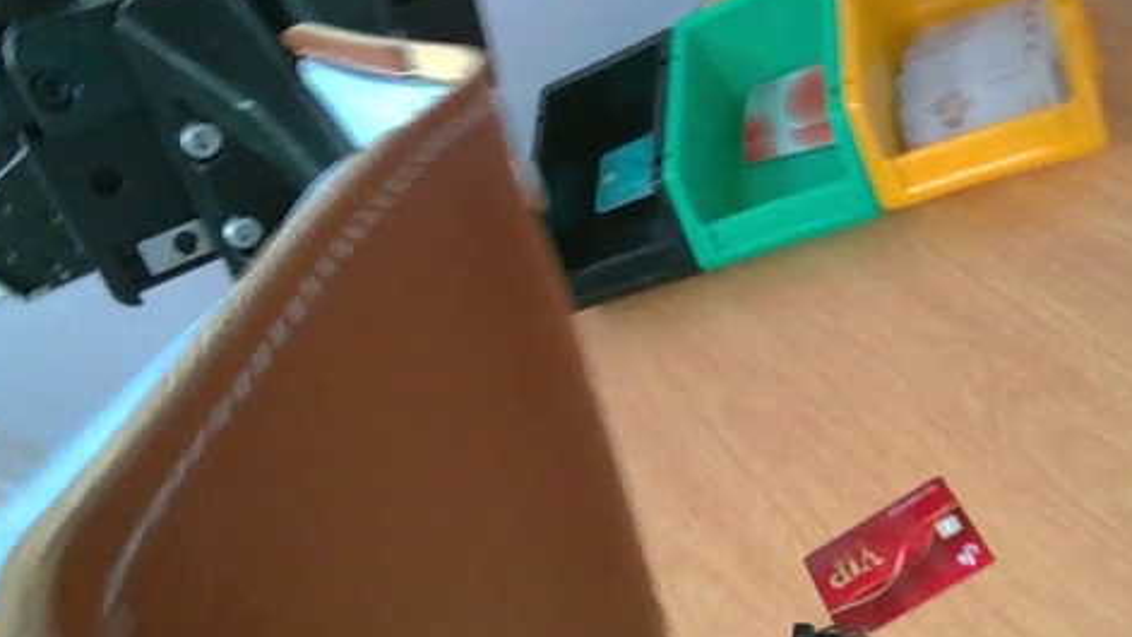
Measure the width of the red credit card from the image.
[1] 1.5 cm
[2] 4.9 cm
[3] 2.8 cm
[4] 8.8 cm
[2] 4.9 cm
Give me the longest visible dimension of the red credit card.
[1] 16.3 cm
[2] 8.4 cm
[2] 8.4 cm
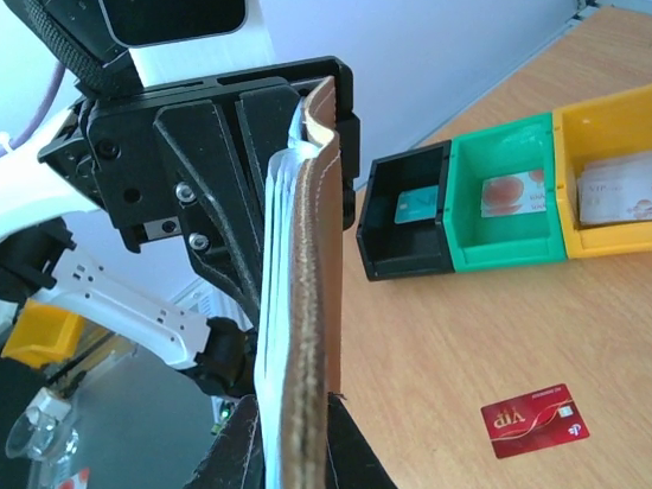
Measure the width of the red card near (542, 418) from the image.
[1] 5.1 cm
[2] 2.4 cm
[1] 5.1 cm
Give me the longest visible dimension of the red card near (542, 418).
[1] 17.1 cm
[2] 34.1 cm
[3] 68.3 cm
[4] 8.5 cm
[4] 8.5 cm
